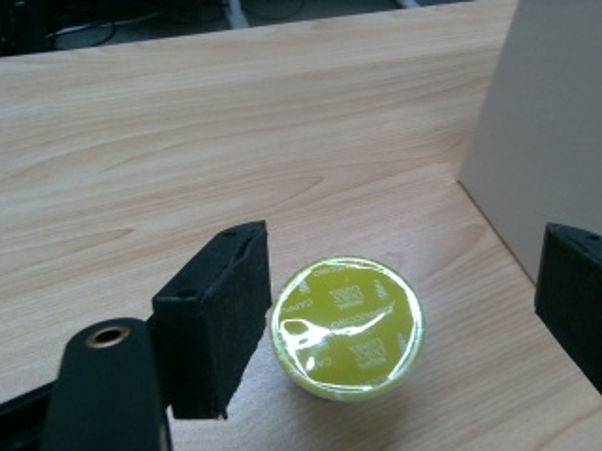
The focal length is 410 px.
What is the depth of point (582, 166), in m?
0.152
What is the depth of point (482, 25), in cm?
36.1
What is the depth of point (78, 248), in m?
0.187
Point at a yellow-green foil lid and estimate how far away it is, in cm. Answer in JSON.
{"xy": [347, 327], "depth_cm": 13.7}
